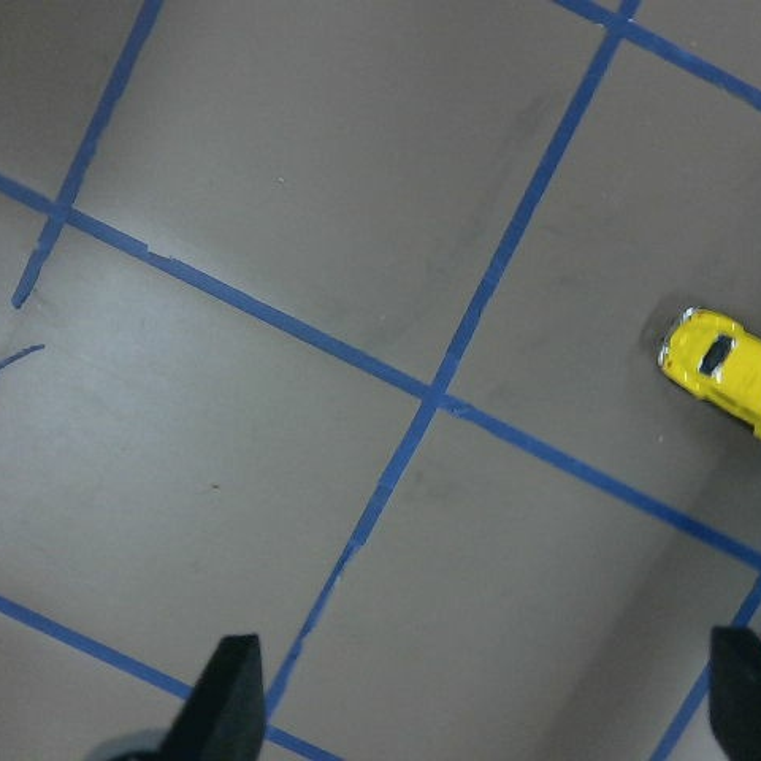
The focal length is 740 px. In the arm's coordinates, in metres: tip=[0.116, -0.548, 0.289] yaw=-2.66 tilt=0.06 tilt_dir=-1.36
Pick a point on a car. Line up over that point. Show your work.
Car: at (725, 365)
Where the gripper would land: (440, 450)
Gap right in the picture ≈ 0.159 m
Gap up in the picture ≈ 0.050 m
Picture right, in the arm's axes = (cos(yaw), sin(yaw)) = (cos(-2.66), sin(-2.66)) = (-0.886, -0.463)
Picture up, in the arm's axes = (-sin(yaw), cos(yaw)) = (0.463, -0.886)
Move = gap right × picture right + gap up × picture up = 0.159 × (-0.886, -0.463) + 0.050 × (0.463, -0.886) = (-0.118, -0.118) m
Target = tip + move = (0.116, -0.548) + (-0.118, -0.118) = (-0.002, -0.666) m
Distance to move = √((-0.118)² + (-0.118)²) = 0.167 m
Already lined up (within 0.02 m)? 0.167 ≥ 0.02, so no
